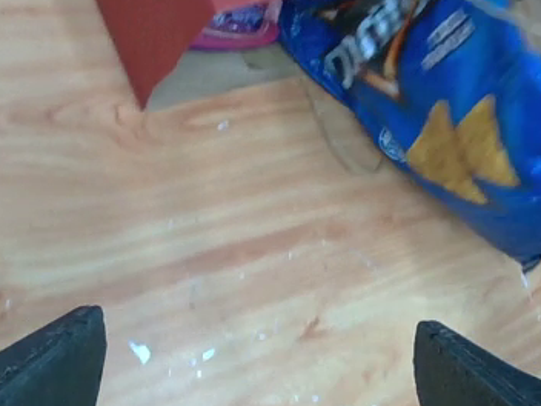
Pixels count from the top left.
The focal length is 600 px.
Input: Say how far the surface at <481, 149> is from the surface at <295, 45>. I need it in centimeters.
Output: That's roughly 15.2 cm.
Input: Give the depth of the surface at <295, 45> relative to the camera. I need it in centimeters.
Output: The camera is 43.9 cm from the surface at <295, 45>.
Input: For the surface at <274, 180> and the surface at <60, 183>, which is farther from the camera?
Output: I think the surface at <274, 180>.
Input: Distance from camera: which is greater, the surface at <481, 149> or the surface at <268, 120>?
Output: The surface at <268, 120>, it's more distant.
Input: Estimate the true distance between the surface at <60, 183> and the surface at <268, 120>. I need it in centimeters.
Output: 15.1 cm
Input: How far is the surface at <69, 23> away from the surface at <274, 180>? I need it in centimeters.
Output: roughly 16.4 cm
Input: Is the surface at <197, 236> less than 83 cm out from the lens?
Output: Yes.
